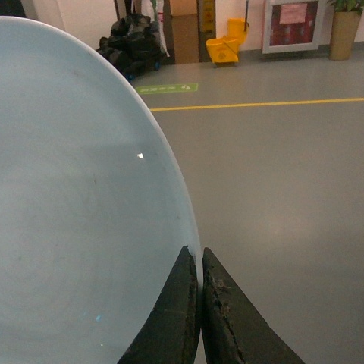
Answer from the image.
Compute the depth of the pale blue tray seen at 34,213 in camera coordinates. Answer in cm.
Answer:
Approx. 12.5 centimeters
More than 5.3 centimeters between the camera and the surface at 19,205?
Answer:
Yep
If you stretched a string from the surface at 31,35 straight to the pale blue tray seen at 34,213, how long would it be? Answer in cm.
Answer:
Approx. 6.9 centimeters
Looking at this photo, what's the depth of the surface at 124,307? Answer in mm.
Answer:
Approx. 113 millimeters
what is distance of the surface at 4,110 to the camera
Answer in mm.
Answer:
Approx. 128 millimeters
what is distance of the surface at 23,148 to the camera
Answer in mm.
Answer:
Approx. 126 millimeters
